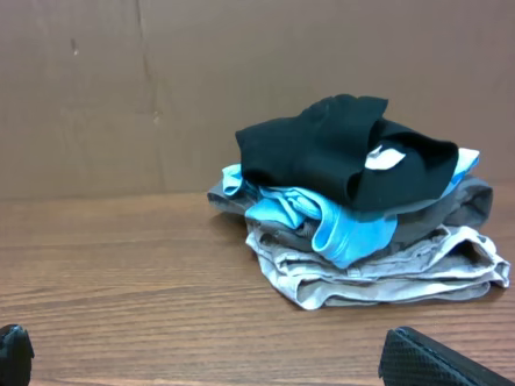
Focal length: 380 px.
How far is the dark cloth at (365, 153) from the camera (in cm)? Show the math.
Actual span ≈ 21.1 cm
Opposite edges: (256, 125), (451, 175)
Span in pixels = √((451 - 256)² + (175 - 125)²) = 201 px
Distance = focal length × actual span / span in pixels = 380 × 21.1 / 201 = 39.9 cm
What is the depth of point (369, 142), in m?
0.360
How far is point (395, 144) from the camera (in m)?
0.355
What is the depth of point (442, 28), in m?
0.499
